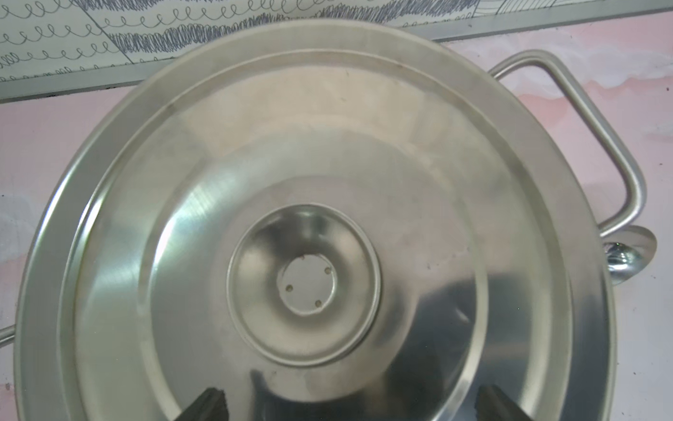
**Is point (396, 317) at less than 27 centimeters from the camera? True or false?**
true

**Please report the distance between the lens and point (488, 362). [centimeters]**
12.1 centimeters

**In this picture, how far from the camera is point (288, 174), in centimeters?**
14.3 centimeters

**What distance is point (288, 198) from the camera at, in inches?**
5.5 inches

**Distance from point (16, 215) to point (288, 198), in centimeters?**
36.8 centimeters

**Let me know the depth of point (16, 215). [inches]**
13.5 inches

